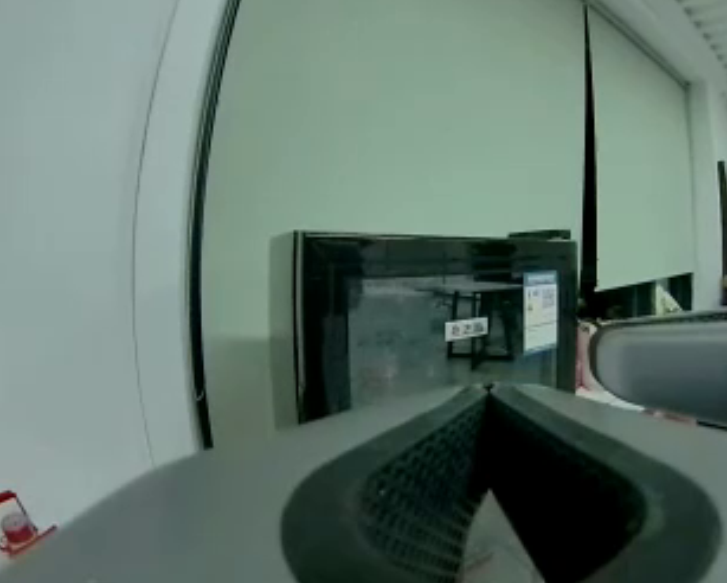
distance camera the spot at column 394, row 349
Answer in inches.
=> 16.5 inches.
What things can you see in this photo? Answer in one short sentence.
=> I can see a dark glass-fronted fridge with labels on it, pale green window blinds, a white wall, a small red object at the lower left, and grey gripper parts in the foreground.
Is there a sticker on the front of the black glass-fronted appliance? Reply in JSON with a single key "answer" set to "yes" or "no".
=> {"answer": "yes"}
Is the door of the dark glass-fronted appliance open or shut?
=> The door looks shut.
